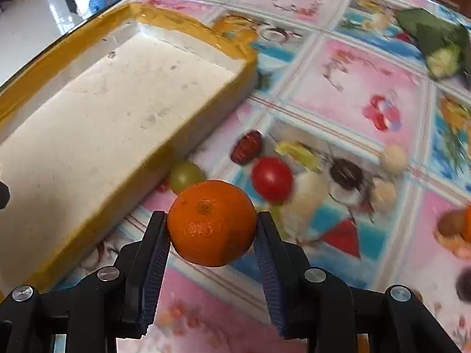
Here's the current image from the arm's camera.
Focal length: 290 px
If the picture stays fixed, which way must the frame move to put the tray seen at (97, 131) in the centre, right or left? left
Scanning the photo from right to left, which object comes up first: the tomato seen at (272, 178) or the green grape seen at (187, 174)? the tomato
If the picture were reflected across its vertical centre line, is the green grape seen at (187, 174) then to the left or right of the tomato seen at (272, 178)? right
